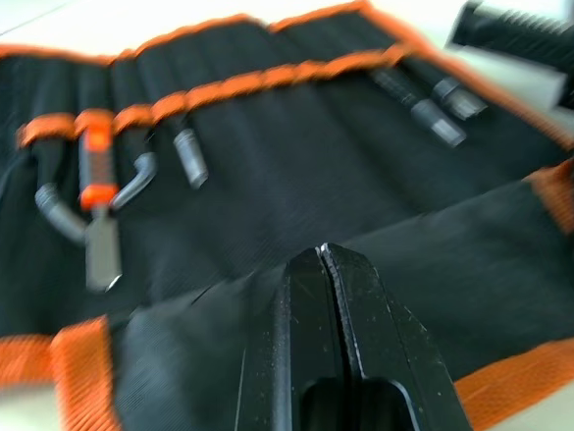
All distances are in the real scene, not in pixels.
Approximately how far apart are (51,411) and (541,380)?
4.38 inches

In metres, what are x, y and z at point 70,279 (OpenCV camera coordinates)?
(-0.061, 0.018, 0.108)

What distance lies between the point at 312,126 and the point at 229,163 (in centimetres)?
3.8

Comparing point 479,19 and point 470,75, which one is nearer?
point 479,19

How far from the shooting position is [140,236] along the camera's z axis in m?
0.119

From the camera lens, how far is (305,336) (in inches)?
2.48

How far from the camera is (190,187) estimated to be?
0.433 ft

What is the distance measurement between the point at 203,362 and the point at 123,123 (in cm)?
10.8

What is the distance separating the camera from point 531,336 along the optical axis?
0.096 metres

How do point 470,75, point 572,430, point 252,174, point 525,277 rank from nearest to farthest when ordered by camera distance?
point 572,430 → point 525,277 → point 252,174 → point 470,75

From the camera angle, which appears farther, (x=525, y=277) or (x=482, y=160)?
(x=482, y=160)

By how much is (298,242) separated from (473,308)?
0.051 meters

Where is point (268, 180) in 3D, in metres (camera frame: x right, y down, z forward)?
(-0.006, -0.012, 0.132)

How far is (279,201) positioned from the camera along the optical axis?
127 mm

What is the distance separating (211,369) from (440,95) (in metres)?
0.144

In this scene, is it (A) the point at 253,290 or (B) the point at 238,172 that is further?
(B) the point at 238,172

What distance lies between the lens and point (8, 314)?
93 mm

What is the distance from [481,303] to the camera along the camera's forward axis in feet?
0.326

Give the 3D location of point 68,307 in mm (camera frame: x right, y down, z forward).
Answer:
(-59, 25, 103)

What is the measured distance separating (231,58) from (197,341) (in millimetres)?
145

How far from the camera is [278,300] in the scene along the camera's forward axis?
0.075 meters

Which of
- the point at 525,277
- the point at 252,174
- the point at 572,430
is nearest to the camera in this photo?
the point at 572,430

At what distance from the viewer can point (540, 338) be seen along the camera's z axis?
9.6 cm
